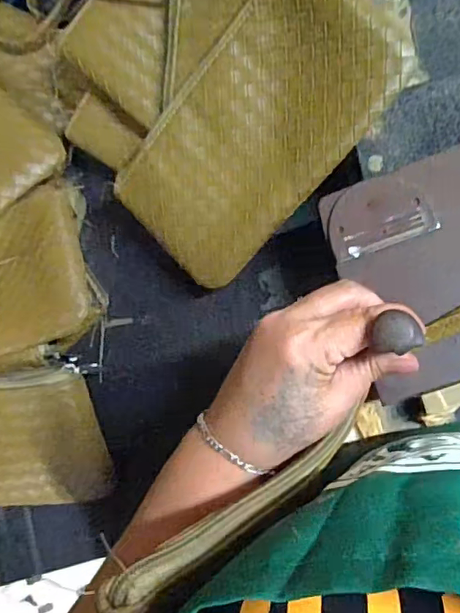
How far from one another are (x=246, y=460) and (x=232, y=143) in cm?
21.8

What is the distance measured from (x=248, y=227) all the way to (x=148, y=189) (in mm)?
78

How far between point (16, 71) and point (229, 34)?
0.209 metres

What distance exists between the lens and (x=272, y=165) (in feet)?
1.182

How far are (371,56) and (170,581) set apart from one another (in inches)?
12.06

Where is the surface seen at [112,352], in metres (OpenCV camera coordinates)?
(-0.095, 0.039, 0.441)

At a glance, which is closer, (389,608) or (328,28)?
(389,608)

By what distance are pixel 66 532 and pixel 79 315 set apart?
184 millimetres

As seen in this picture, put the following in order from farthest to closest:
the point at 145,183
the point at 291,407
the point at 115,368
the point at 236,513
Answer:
the point at 115,368
the point at 145,183
the point at 291,407
the point at 236,513

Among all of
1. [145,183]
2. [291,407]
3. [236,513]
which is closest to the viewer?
[236,513]

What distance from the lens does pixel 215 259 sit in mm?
384

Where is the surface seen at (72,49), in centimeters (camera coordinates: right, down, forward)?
(-11.2, -18.4, 41.4)

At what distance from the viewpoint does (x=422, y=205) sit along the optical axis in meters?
0.309

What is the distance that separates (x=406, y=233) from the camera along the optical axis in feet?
1.016

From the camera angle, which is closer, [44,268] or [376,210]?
[376,210]

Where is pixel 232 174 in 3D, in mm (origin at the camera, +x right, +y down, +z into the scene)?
(4, -89, 371)

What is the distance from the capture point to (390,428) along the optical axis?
1.207 feet

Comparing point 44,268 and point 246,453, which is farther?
point 44,268

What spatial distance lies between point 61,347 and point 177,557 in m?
0.284

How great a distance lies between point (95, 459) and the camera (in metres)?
0.400

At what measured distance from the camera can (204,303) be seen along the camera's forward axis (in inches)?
16.84

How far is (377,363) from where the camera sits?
25.9 centimetres

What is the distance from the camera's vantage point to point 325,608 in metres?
0.157
